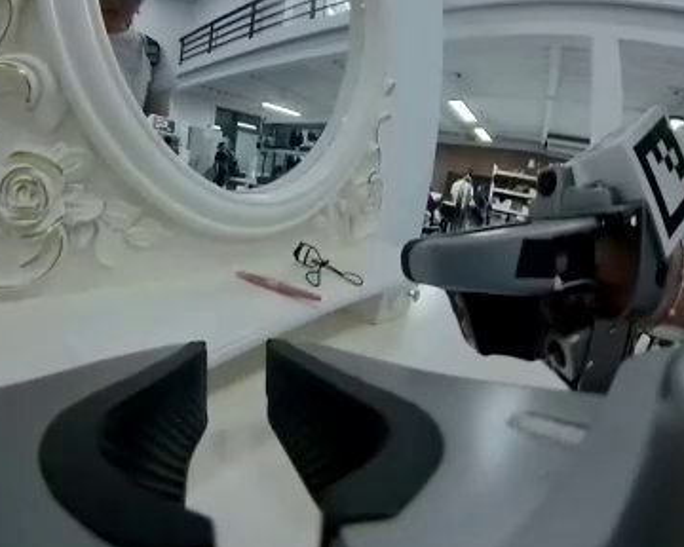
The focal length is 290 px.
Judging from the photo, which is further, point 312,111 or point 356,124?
point 312,111

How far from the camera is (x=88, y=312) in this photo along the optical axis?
0.179 meters

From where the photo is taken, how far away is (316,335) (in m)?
0.425

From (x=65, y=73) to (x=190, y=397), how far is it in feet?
0.751

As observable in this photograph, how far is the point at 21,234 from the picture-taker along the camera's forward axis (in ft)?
0.404

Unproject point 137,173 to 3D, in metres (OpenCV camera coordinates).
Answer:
(-0.166, -0.079, 0.186)

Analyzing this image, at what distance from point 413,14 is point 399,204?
1.619 feet

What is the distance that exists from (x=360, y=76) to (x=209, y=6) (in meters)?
5.397

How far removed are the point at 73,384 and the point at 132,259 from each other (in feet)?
0.656

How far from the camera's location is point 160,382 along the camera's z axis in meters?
0.082

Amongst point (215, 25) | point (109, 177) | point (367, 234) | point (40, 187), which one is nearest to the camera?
point (40, 187)

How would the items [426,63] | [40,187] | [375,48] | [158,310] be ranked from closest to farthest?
[40,187], [158,310], [375,48], [426,63]

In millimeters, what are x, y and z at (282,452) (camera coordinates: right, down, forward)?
(-42, 158, 239)

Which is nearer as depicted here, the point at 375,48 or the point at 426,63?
the point at 375,48

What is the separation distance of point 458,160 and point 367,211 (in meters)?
5.545

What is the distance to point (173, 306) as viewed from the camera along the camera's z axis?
0.765 feet

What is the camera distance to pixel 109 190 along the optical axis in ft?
0.593

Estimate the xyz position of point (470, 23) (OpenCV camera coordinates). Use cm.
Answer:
(143.2, -222.1, 217.9)

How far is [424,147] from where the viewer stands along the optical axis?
0.849m

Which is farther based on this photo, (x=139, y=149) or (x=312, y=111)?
(x=312, y=111)

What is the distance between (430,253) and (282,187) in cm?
28.1

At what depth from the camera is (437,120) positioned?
3.036 feet

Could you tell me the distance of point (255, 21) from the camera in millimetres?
3140
